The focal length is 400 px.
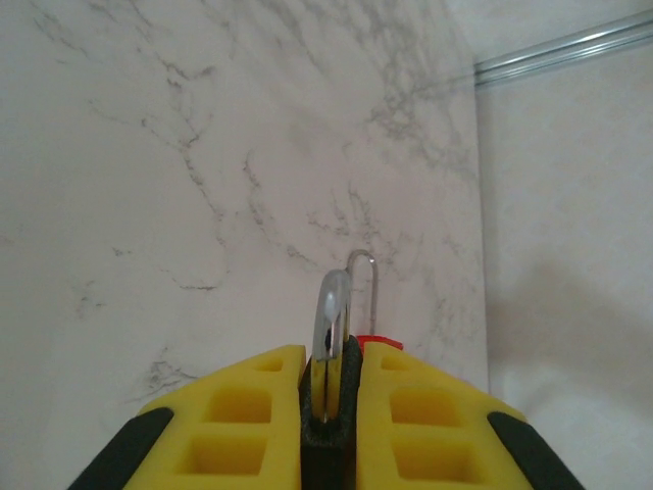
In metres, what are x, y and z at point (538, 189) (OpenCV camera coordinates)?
(0.344, -0.087, 0.641)

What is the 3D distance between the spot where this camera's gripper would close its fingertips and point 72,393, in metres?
0.09

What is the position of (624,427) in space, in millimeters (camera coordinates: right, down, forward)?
(411, 252, 543)

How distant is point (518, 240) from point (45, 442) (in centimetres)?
66.6

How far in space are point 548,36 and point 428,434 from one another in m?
0.74

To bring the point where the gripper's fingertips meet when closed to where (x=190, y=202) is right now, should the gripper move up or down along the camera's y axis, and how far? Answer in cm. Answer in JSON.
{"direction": "up", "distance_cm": 4.7}

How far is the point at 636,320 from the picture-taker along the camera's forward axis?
55.0cm

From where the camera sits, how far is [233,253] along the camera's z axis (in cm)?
18.8

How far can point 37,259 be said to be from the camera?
121 millimetres

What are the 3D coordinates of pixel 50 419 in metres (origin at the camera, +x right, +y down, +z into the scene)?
(-0.084, 0.054, 0.121)

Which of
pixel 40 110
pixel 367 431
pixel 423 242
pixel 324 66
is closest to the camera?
pixel 367 431

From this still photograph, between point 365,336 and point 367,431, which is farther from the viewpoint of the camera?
point 365,336

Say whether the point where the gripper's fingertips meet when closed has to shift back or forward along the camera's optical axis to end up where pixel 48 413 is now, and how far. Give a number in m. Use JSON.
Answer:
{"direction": "forward", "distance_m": 0.025}

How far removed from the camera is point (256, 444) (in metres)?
0.06

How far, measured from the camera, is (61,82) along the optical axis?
0.13 meters

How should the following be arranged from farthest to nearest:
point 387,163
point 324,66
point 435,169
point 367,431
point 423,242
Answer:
1. point 435,169
2. point 423,242
3. point 387,163
4. point 324,66
5. point 367,431

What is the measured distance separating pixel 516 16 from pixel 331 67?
1.515 feet

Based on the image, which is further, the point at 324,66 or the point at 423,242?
the point at 423,242

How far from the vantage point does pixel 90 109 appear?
137 millimetres

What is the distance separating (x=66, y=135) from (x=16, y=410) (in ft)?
0.28

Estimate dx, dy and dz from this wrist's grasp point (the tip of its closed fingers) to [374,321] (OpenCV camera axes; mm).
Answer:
(36, 28, 199)

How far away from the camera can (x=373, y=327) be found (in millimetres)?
293

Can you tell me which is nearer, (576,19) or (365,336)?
(365,336)

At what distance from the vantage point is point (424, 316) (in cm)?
39.2

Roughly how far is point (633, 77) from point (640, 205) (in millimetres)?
194

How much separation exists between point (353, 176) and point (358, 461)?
0.25m

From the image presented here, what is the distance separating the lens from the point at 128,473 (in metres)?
0.05
